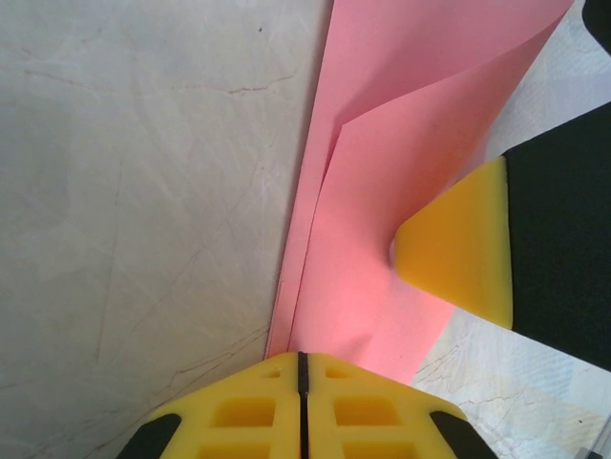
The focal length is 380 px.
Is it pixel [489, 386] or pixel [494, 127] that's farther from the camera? pixel [489, 386]
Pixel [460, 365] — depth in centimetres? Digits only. 16.1
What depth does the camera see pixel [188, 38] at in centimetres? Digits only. 6.7
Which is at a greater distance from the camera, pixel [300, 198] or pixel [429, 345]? pixel [429, 345]
